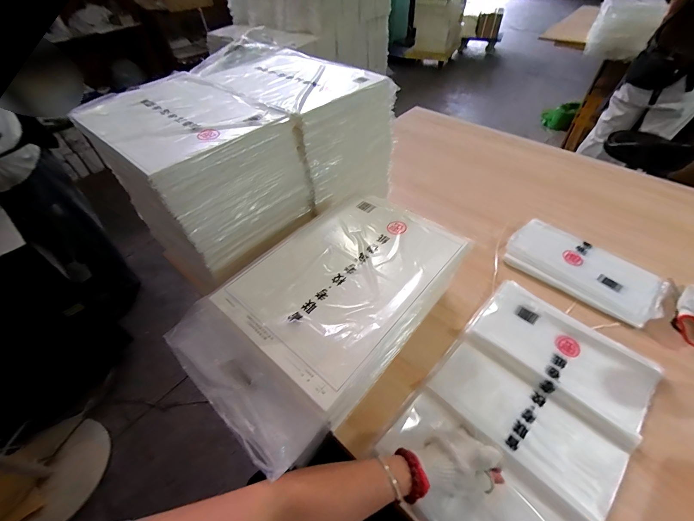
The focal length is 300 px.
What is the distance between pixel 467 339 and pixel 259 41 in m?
0.917

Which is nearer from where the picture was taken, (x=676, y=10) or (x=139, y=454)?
(x=139, y=454)

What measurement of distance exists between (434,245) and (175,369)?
4.741ft

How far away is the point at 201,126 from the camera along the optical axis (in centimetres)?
55.3

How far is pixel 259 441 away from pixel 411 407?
0.910 feet

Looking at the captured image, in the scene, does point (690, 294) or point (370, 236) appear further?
point (690, 294)

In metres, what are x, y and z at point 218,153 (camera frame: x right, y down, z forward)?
(-0.208, -0.173, 0.492)

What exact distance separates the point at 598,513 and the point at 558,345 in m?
0.263

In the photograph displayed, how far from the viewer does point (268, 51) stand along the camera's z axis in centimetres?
85.7

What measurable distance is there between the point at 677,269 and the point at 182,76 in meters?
1.320

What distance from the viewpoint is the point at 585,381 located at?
0.554 metres

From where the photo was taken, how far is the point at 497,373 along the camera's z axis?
564 mm

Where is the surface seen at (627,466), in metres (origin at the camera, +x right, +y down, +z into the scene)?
(0.432, 0.316, 0.467)

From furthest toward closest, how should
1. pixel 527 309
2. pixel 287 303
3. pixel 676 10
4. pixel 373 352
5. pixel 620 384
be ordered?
1. pixel 676 10
2. pixel 527 309
3. pixel 620 384
4. pixel 287 303
5. pixel 373 352

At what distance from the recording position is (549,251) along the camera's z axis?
75.7cm

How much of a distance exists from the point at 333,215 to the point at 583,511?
60.2 cm

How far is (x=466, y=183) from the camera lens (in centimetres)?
111.1

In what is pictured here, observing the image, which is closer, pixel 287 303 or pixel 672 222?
pixel 287 303

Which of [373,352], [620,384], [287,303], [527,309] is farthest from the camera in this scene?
[527,309]

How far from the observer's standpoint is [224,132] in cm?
52.5

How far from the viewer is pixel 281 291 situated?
1.628 ft

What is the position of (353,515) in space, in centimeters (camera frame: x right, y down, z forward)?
(0.8, 30.3, 36.2)

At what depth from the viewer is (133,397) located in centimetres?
138.0
